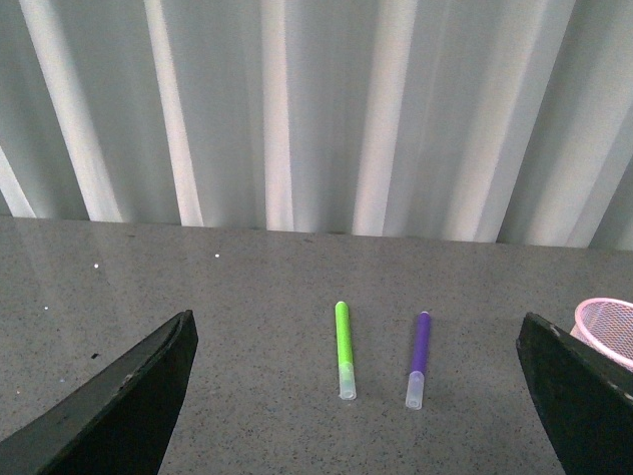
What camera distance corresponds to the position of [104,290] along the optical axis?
52.7 centimetres

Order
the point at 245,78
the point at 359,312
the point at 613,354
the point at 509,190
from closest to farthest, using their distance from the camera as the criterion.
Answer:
the point at 613,354 → the point at 359,312 → the point at 245,78 → the point at 509,190

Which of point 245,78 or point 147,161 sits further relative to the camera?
point 147,161

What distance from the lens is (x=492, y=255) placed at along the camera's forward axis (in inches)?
25.36

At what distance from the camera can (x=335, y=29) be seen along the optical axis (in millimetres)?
535

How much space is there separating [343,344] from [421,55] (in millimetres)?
387

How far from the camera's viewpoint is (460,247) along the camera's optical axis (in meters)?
0.66

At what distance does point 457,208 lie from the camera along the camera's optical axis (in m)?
0.67

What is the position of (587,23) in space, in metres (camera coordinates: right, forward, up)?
(0.354, 0.521, 0.279)

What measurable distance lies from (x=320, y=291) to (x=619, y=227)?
1.785 ft

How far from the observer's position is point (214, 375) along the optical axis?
0.41 metres

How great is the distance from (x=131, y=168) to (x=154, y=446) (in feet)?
2.16

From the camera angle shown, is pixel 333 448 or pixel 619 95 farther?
pixel 619 95

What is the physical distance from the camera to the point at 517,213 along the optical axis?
0.68 metres

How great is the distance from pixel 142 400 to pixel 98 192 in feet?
2.22

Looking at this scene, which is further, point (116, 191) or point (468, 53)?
point (116, 191)

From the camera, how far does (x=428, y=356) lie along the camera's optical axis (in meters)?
0.45

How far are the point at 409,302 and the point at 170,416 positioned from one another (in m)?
0.47

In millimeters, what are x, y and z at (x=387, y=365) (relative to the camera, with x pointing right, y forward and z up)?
(77, 435, -140)

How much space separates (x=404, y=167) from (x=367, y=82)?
0.14 metres

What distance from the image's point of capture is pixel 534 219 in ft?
2.21

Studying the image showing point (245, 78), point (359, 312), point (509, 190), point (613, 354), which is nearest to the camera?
point (613, 354)

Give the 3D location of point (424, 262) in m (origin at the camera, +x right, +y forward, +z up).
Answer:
(0.166, 0.617, -0.038)
